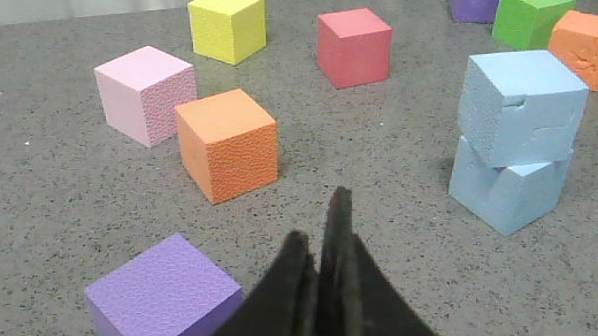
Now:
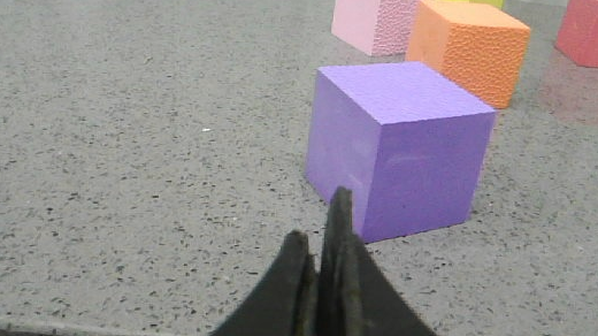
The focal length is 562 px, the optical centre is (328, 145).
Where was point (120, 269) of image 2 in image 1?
out of view
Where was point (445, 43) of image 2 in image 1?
[206, 159]
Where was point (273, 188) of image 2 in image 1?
out of view
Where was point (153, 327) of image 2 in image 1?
out of view
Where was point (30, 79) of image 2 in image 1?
out of view
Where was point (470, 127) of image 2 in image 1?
[223, 311]
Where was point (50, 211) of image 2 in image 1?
out of view
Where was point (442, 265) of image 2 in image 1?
out of view
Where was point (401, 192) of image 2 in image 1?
out of view
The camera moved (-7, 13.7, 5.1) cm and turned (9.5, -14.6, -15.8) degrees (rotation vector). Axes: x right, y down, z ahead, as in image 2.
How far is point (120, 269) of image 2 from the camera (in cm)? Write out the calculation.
Match in image 1: out of view, so can't triangulate
Estimated depth ≈ 21.2 cm
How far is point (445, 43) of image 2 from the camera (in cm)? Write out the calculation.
Match in image 1: (206, 159)
Lens distortion: small
Corrected for the turn = (206, 159) rotated by (-9.5, 14.6, 15.8) degrees = (337, 237)
Disparity in y = 237 − 43 = 194 px
Pixels from centre = 237 − 145 = 92 px
Depth = (focal length × move down − pixels from centre × move ahead) / disparity = (562 × 13.7 − 92 × 5.1) / 194 = (7699.4 − 469.2) / 194 = 7230.2 / 194 = 37.3 cm
